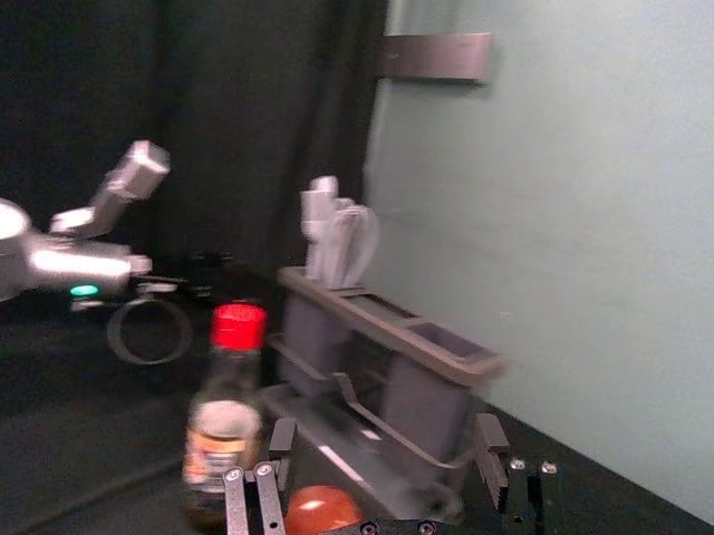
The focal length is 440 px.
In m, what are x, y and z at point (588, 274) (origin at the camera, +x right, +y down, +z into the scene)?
(0.418, 0.011, 0.788)

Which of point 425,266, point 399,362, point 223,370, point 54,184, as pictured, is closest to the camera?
point 223,370

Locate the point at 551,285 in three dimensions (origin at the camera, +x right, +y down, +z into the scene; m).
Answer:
(0.371, 0.033, 0.832)

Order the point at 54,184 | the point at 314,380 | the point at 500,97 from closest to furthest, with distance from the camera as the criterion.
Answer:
1. the point at 314,380
2. the point at 54,184
3. the point at 500,97

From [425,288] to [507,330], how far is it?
20.8cm

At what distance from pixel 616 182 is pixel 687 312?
0.788 ft

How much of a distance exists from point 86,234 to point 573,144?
2.534ft

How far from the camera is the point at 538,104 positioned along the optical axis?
2.696ft

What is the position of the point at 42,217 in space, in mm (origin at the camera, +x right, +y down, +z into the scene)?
(-565, -91, 784)

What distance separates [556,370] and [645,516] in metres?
0.407

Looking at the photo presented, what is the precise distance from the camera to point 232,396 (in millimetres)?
297

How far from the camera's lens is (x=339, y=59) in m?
0.971

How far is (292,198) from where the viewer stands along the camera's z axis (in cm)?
104.3

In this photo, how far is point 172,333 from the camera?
596 millimetres

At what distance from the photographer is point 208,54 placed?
2.744ft

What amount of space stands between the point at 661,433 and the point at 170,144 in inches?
40.61

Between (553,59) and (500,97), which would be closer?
(553,59)

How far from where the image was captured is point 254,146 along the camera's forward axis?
953 millimetres

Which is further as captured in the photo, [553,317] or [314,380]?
[553,317]

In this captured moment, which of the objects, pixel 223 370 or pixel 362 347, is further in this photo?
pixel 362 347

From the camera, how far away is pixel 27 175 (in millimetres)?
746

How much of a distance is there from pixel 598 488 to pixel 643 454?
374mm

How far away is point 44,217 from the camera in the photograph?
2.575 ft
